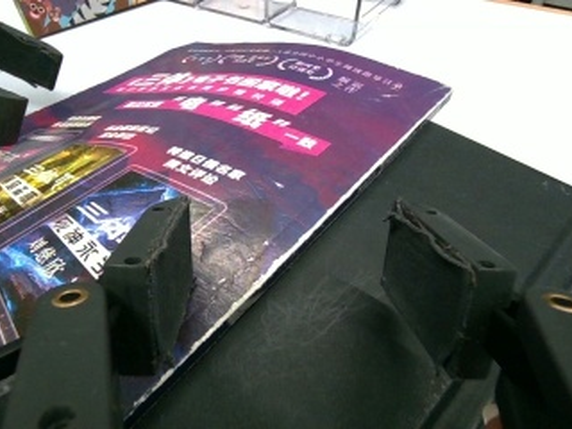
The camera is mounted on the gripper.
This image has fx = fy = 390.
1. Which is farther from the spot the photo was taken from, pixel (x=569, y=301) or pixel (x=149, y=120)? Reply in plain English.
Pixel (x=149, y=120) sits farther back.
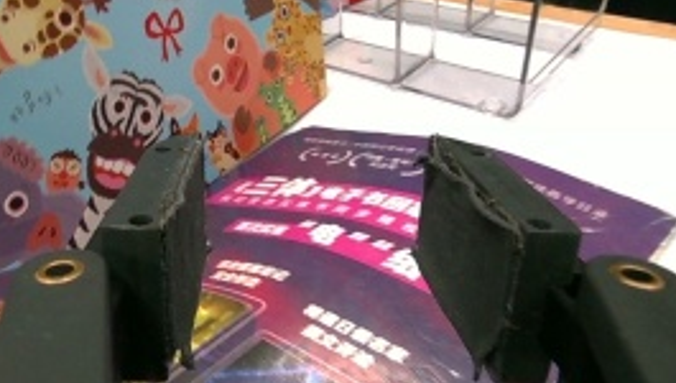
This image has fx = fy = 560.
2. Which is farther from the spot the photo was taken from, pixel (x=128, y=287) or pixel (x=19, y=14)? Reply in plain English.
Pixel (x=19, y=14) sits farther back.
